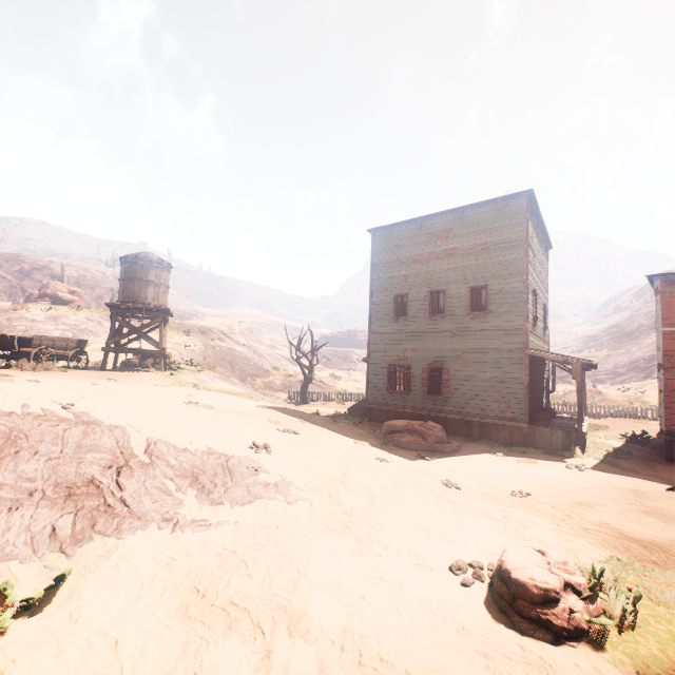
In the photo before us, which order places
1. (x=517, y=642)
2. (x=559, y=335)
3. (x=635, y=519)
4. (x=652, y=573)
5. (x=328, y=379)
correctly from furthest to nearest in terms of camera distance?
(x=559, y=335), (x=328, y=379), (x=635, y=519), (x=652, y=573), (x=517, y=642)

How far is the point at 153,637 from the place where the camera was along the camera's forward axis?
149 inches

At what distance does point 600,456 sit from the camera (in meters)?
12.6

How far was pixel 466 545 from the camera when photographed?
6020mm

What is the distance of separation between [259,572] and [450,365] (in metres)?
13.3

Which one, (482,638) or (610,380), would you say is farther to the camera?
(610,380)

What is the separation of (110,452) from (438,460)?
9794 mm

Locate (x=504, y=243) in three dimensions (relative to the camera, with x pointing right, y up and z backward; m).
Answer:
(7.62, 4.30, -15.39)

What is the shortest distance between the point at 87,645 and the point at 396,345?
16.0 meters

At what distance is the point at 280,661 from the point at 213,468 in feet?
14.1

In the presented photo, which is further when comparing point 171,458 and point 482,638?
point 171,458

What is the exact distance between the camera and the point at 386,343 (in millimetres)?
18625

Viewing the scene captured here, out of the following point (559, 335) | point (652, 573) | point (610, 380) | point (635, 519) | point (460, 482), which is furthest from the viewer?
point (559, 335)

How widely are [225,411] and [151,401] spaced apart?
2.56 m

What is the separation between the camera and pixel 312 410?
22.2m

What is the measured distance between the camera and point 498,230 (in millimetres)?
15609

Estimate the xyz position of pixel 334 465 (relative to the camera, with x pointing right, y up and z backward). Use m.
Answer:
(-0.07, -3.42, -9.02)

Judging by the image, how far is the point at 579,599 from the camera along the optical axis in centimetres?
430

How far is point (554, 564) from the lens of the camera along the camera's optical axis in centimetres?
469

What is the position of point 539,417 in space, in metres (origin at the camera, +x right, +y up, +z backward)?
(8.67, -3.42, -14.49)

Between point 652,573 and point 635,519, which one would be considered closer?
point 652,573

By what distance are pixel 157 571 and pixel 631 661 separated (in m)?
5.99

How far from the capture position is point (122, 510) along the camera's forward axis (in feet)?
18.9
